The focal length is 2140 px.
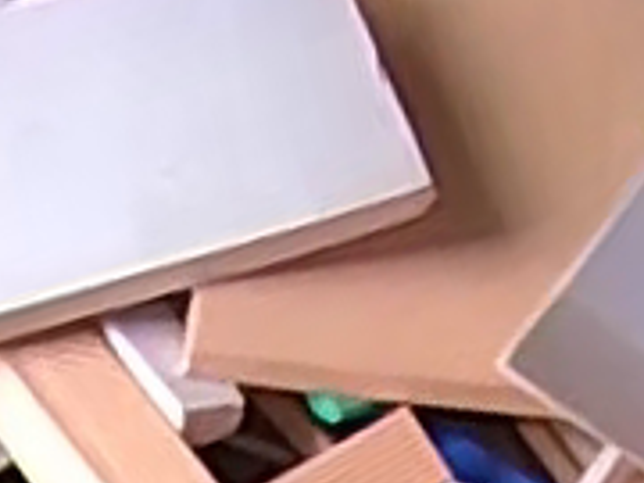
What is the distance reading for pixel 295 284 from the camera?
0.698 meters

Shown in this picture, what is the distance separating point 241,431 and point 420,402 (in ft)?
0.227

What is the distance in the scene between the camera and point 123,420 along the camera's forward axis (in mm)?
669

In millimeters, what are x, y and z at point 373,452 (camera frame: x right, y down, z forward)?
(17, 68, 683)

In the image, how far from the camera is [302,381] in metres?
0.676

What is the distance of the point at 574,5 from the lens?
803 millimetres

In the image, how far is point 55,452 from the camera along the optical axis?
2.201 feet

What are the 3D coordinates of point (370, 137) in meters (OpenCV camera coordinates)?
(0.016, -0.034, 0.705)

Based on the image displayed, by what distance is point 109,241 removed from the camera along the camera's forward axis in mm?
693

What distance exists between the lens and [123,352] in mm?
688

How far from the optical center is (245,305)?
69.4 centimetres

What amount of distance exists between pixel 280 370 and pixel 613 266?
0.112 m

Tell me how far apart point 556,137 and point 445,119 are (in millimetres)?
39

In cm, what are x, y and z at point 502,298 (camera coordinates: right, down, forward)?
(5.7, 1.8, 67.6)

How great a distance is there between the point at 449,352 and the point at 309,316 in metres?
0.051

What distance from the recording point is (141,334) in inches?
27.39

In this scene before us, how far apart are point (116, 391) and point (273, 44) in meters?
0.136

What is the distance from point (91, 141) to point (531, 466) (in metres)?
0.184
